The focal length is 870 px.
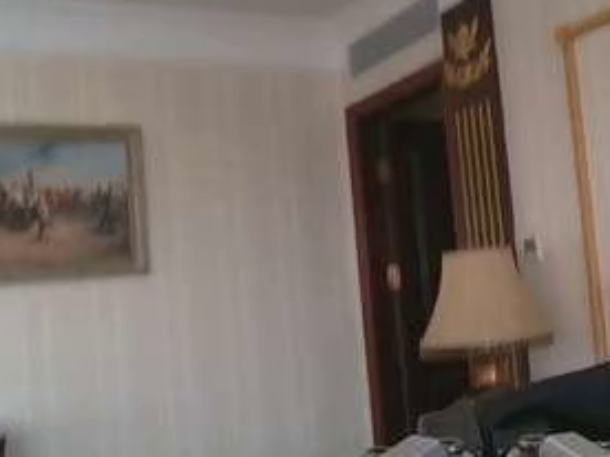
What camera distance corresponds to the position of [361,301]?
388.9 cm

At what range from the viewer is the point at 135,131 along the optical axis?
11.838 feet

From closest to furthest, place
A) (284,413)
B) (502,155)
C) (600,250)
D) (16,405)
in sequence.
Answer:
(600,250) → (502,155) → (16,405) → (284,413)

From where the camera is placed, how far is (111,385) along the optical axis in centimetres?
347.0

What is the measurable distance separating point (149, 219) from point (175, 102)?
1.649 feet

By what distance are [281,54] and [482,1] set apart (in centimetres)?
117.5

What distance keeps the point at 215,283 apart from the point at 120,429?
2.215 feet

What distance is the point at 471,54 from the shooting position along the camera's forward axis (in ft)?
10.00

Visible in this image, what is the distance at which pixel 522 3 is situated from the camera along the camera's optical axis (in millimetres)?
2828

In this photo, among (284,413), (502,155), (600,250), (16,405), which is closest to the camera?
(600,250)

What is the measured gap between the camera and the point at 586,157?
2.57 meters

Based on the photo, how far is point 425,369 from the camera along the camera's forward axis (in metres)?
3.85

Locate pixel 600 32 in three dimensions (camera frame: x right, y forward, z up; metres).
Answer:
(0.875, 2.498, 0.587)

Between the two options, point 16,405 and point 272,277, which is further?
point 272,277

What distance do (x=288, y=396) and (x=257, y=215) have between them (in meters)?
0.78

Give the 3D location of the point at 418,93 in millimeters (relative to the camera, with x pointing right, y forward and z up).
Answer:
(456, 3446, 537)

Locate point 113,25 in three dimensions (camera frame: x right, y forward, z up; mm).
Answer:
(-755, 3634, 818)

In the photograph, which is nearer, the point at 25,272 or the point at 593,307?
the point at 593,307

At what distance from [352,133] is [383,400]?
118.5cm

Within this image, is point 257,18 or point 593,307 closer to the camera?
point 593,307

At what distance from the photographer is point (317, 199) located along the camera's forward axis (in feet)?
12.85

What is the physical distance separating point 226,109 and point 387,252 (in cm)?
93.0

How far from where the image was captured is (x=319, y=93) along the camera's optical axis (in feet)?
13.07
